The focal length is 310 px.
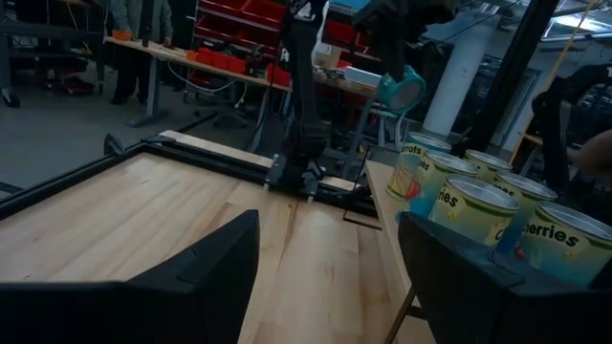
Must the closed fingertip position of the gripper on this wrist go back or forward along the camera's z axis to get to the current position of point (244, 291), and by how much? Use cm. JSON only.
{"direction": "back", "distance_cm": 2.3}

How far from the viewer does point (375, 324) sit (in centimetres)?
45.8

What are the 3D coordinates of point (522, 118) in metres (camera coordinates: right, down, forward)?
(2.967, -0.751, 4.252)

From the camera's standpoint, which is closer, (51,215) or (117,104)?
(51,215)

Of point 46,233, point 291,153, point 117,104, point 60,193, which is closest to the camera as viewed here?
point 46,233

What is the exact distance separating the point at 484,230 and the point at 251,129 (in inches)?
151.05

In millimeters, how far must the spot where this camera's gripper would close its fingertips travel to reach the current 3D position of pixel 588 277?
302

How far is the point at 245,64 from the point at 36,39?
2446 millimetres

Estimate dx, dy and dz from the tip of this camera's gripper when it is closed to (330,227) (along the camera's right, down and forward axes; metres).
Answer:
(0.038, 0.103, 0.582)

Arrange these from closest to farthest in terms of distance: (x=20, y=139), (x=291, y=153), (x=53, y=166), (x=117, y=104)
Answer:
(x=291, y=153)
(x=53, y=166)
(x=20, y=139)
(x=117, y=104)

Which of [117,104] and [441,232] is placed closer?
[441,232]

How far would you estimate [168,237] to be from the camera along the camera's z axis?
511 millimetres

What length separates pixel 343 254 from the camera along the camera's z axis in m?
0.608

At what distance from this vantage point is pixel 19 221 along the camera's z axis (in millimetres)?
451

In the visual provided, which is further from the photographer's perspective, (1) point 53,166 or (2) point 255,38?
(2) point 255,38

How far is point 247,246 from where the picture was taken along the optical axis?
0.087 meters

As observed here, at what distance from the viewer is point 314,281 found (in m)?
0.511

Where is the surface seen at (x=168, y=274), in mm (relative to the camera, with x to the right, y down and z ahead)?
(-28, 20, 61)

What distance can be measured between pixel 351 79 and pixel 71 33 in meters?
3.353

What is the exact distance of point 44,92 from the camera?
3.493 m

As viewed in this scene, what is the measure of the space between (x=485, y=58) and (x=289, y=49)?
4866 millimetres

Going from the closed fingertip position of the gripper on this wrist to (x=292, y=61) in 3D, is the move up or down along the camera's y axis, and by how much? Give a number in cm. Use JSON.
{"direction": "up", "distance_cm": 27.7}

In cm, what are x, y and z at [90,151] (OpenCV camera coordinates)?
(-180.9, -17.9, 253.9)

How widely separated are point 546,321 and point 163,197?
0.660 m

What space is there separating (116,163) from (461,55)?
16.337 ft

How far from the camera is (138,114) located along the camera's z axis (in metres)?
3.691

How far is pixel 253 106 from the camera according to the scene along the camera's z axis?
4.174 meters
